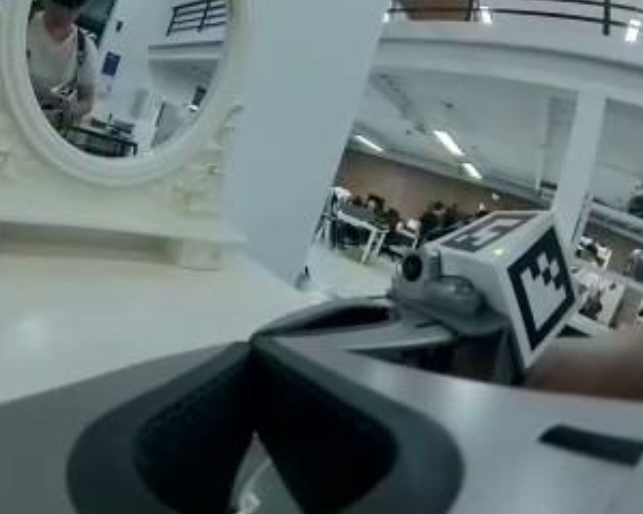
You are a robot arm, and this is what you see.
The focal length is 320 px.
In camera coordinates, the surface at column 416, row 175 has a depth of 17.2 ft.
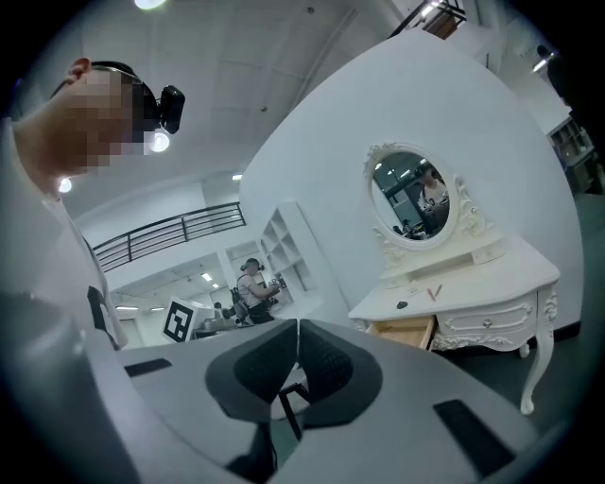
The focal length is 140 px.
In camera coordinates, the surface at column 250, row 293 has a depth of 5.7 ft.
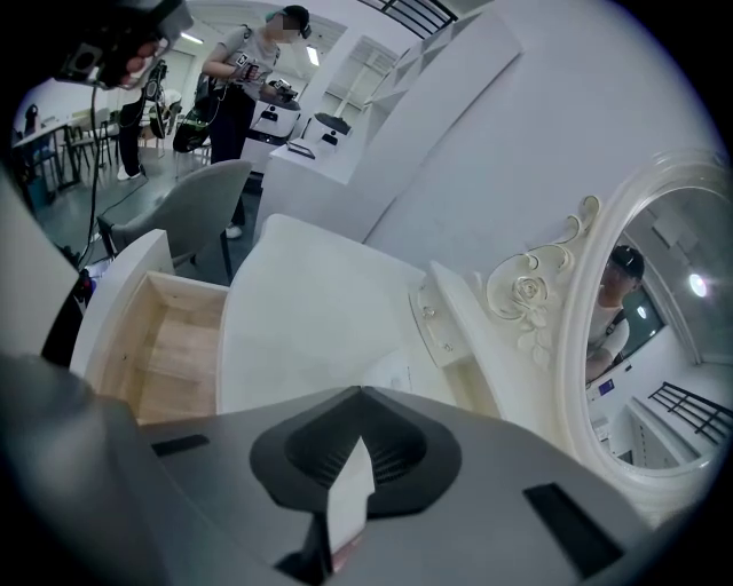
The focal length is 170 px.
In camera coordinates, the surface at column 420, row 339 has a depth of 1.0 ft.
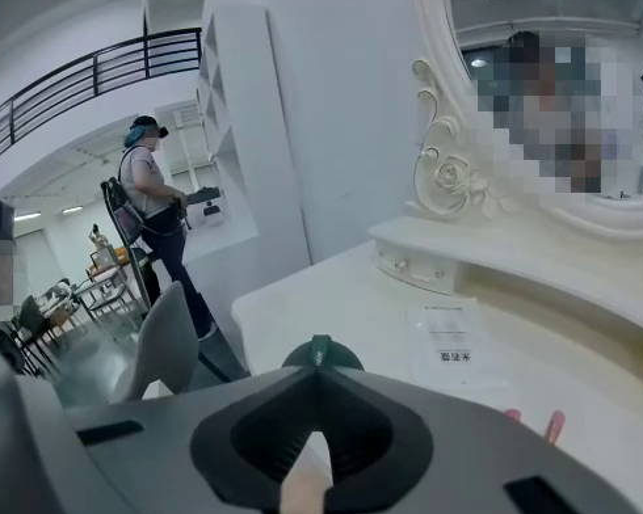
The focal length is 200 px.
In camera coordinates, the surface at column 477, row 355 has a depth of 0.6 ft.
